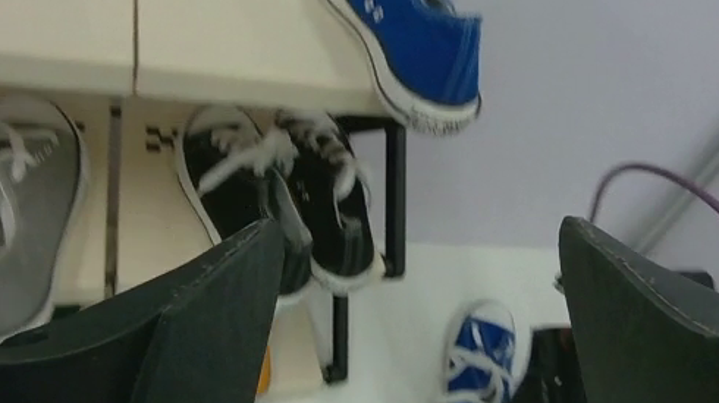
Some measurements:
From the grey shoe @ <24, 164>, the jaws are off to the right as seen in the photo.
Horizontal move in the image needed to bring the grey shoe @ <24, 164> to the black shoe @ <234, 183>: right.
